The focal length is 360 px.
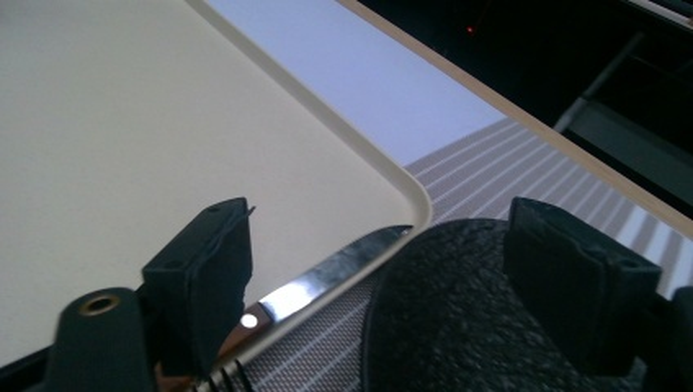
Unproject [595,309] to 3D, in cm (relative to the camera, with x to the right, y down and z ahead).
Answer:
(4.6, 2.1, 6.6)

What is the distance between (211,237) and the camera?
75mm

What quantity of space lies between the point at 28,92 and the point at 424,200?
0.858ft

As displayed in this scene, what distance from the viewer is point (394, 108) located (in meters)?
0.340

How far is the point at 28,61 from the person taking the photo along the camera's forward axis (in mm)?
241

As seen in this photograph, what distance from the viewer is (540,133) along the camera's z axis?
433 mm

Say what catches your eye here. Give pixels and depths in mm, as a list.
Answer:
- blade [327, 271]: 185 mm

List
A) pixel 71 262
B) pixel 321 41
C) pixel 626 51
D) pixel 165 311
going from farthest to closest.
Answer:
pixel 626 51, pixel 321 41, pixel 71 262, pixel 165 311

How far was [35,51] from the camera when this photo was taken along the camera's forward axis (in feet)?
0.818

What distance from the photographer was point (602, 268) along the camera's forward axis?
65 mm

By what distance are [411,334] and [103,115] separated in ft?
0.746

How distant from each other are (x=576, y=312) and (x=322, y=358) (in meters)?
0.120

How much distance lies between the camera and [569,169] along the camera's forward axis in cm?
35.7

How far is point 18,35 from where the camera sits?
25.7 cm

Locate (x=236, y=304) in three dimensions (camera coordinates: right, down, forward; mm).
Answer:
(-26, 26, 83)

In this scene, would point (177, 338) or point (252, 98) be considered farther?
point (252, 98)

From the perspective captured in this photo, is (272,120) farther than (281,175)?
Yes

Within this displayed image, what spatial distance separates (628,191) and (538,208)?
419 mm
